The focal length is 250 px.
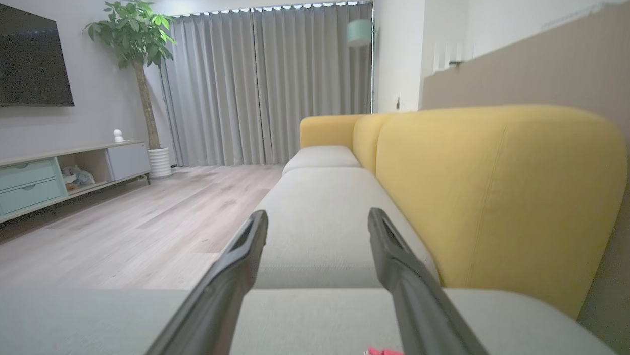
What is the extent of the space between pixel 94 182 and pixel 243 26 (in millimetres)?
2599

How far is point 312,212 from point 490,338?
0.56 metres

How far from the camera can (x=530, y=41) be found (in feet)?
2.45

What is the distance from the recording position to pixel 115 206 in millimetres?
2101

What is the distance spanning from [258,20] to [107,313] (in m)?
3.81

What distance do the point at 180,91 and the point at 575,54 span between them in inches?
159.81

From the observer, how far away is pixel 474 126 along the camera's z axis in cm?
55.6

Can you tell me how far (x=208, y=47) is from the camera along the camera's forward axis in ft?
11.44

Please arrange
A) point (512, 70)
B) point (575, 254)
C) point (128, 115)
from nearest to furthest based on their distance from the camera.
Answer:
point (575, 254)
point (512, 70)
point (128, 115)

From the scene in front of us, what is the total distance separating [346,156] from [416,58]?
82.1 centimetres

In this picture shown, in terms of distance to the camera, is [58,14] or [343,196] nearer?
[343,196]

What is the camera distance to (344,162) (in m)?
1.82

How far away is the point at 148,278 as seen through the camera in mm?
1068

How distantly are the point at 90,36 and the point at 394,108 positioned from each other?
10.115ft

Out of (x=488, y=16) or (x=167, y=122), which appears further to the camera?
(x=167, y=122)

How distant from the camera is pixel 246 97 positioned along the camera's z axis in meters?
3.60

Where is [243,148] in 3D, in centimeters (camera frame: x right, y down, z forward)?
(-106.9, -42.1, 374.2)

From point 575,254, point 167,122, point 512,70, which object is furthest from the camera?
point 167,122

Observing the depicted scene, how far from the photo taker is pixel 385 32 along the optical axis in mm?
2681

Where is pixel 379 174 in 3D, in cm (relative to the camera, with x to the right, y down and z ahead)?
(37.1, -1.8, 144.5)

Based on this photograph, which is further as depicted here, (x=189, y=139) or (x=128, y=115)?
(x=189, y=139)

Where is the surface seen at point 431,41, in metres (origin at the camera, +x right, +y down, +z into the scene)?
(0.733, -0.852, 1.609)

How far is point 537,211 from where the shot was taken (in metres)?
0.46
